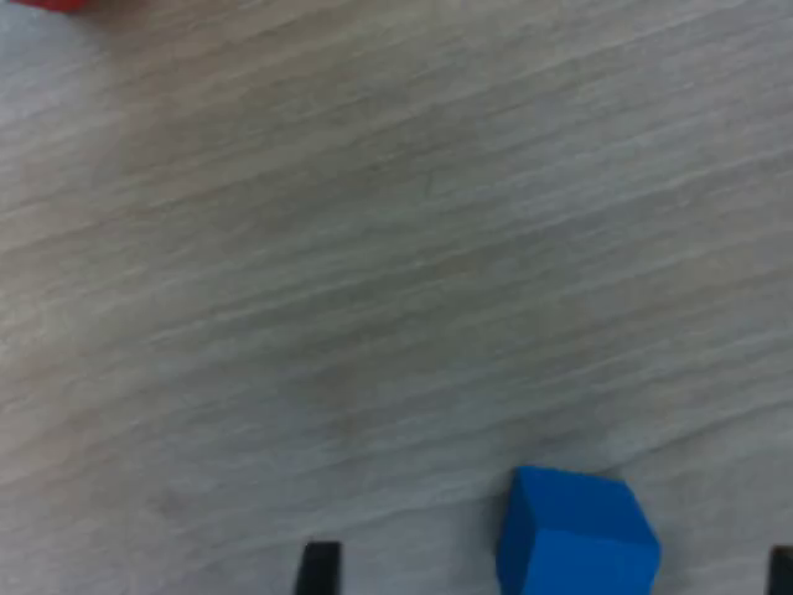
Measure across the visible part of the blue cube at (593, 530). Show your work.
Actual span ≈ 3.2 cm
Edge pixels: (503, 530), (651, 530)
Apparent span = 651 - 503 = 148 px
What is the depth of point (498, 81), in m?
0.149
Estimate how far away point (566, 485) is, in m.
0.164
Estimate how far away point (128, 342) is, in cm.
16.5
